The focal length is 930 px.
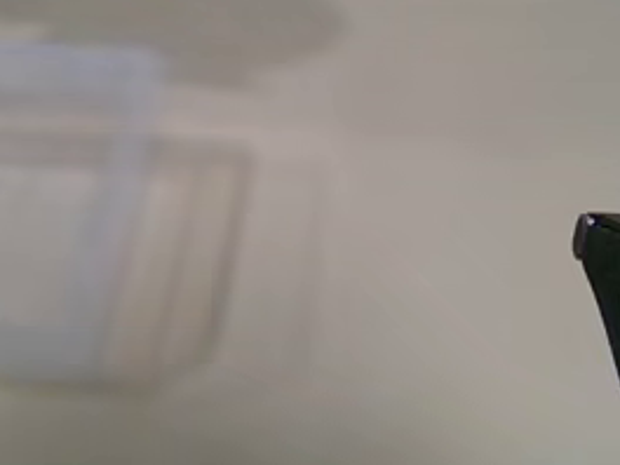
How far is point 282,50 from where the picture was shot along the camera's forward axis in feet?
1.221

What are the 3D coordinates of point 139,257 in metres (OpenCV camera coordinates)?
(-0.054, 0.008, 0.292)

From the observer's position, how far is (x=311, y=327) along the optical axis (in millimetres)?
272

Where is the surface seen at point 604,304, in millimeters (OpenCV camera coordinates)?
(31, 7, 104)

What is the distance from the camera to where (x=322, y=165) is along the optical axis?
323 millimetres

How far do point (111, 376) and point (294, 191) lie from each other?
9.3 centimetres

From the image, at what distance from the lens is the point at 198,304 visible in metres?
0.279

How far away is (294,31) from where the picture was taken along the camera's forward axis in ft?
1.255

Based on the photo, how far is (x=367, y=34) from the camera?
383 mm

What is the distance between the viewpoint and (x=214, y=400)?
9.99 inches

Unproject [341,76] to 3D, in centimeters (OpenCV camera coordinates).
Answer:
(1.2, -6.1, 36.1)

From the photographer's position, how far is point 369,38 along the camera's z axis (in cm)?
38.0

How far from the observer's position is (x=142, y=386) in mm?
257
